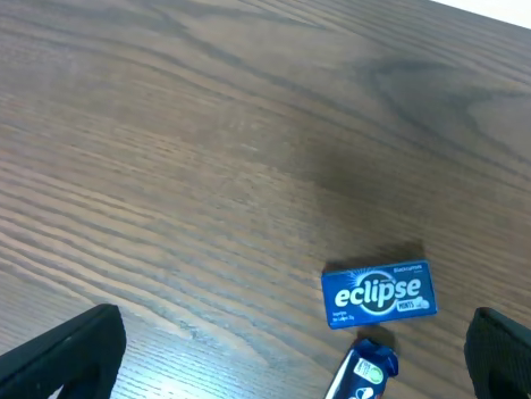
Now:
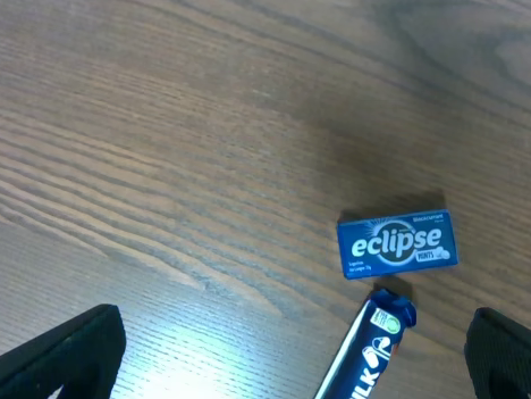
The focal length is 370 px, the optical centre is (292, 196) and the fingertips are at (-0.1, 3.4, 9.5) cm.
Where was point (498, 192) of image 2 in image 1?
[474, 242]
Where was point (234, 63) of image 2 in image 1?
[224, 119]
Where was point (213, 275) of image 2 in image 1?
[201, 324]
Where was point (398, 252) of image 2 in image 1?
[380, 302]
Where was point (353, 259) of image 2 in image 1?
[336, 309]
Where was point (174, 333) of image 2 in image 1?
[159, 384]
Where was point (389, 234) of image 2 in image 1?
[371, 285]
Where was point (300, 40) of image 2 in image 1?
[286, 98]
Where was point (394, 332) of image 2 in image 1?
[377, 382]
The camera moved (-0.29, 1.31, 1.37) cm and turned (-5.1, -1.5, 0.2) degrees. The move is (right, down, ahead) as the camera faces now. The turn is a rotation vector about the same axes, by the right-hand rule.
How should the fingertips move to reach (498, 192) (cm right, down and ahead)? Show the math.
Same point in image 1: (474, 242)
Lens distortion: small
Corrected for the turn = (474, 242) rotated by (5.1, 1.5, -0.2) degrees = (485, 209)
Parallax in y = 209 − 192 = 17 px
Pixels from centre = 209 − 196 = 13 px
Depth = (focal length × move down − pixels from centre × move ahead) / parallax = (370 × 1.31 − 13 × 1.37) / 17 = (484.7 − 17.81) / 17 = 466.89 / 17 = 27.5 cm
Right of the camera ≈ 15.5 cm
Down from the camera ≈ -0.3 cm
Offset = (right, down, depth) − fingertips = (15.5, -0.3, 27.5) − (-0.1, 3.4, 9.5) = (15.6, -3.7, 18.0) cm
Between the fingers? no
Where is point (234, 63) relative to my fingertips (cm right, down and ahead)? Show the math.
Same point in image 1: (224, 119)
Lens distortion: small
Corrected for the turn = (224, 119) rotated by (5.1, 1.5, -0.2) degrees = (232, 85)
Parallax in y = 85 − 63 = 22 px
Pixels from centre = 85 − 196 = -111 px
Depth = (focal length × move down − pixels from centre × move ahead) / parallax = (370 × 1.31 − (-111) × 1.37) / 22 = (484.7 − (-152.07)) / 22 = 636.77 / 22 = 28.9 cm
Right of the camera = (x − centre x) × depth / focal length = (234 − 292) × 28.9 / 370 = -4.5 cm
Down from the camera = (y − centre y) × depth / focal length = (63 − 196) × 28.9 / 370 = -10.4 cm
Offset = (right, down, depth) − fingertips = (-4.5, -10.4, 28.9) − (-0.1, 3.4, 9.5) = (-4.4, -13.8, 19.4) cm
Between the fingers? no
